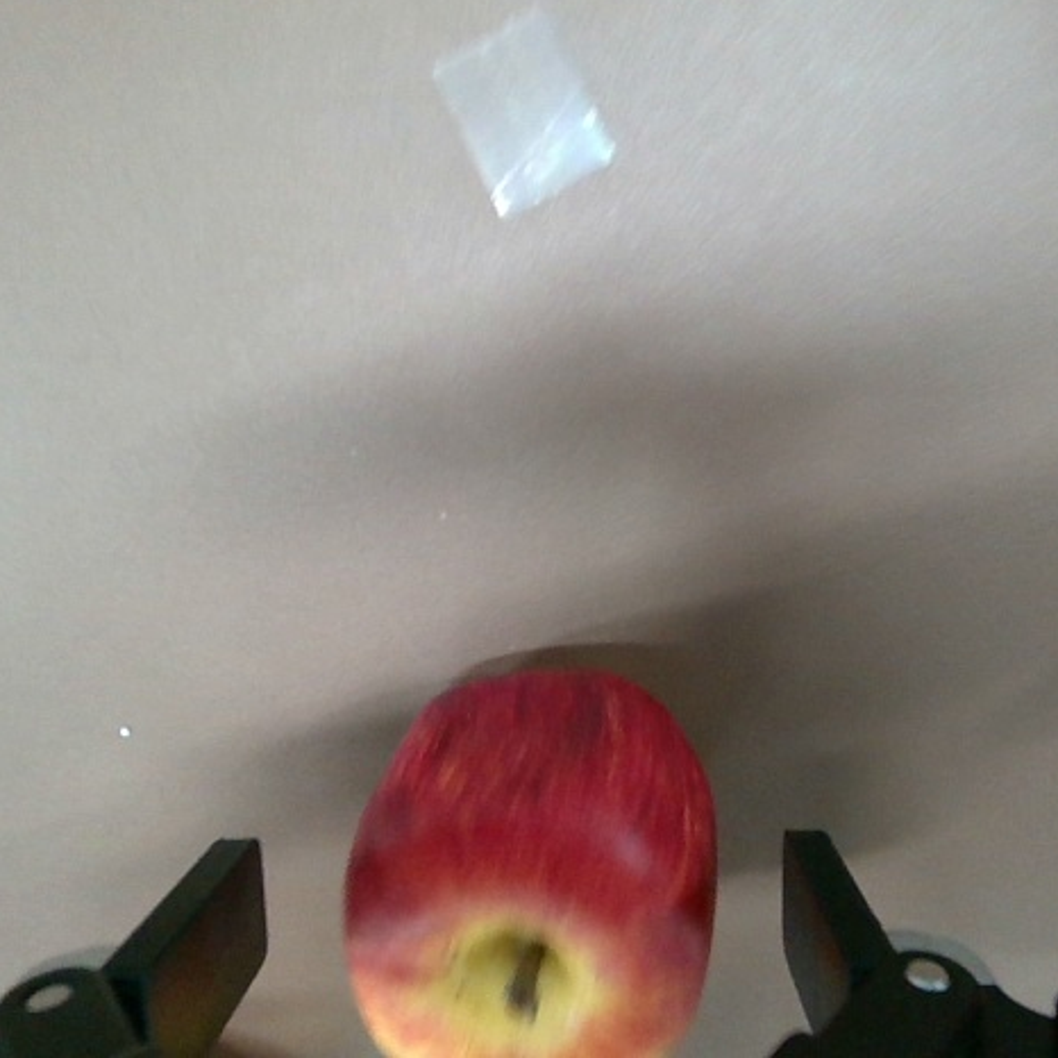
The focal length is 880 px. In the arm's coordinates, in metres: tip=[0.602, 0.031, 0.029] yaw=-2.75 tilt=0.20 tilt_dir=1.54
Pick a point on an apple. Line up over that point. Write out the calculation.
Apple: pixel (532, 866)
Where the gripper would land: (528, 855)
Error right in the picture ~ 0.005 m
Error up in the picture ~ 0.020 m
Picture right, in the arm's axes = (cos(yaw), sin(yaw)) = (cos(-2.75), sin(-2.75)) = (-0.924, -0.382)
Picture up, in the arm's axes = (-sin(yaw), cos(yaw)) = (0.382, -0.924)
Move = error right * picture right + error up * picture up = 0.005 * (-0.924, -0.382) + 0.020 * (0.382, -0.924) = (0.003, -0.020) m
Goal = tip + move = (0.602, 0.031) + (0.003, -0.020) = (0.605, 0.011) m
Distance to move = sqrt(0.003**2 + (-0.020)**2) = 0.02022 m
Lined up before the move (within 0.02 m)? 0.02022 >= 0.02, so no
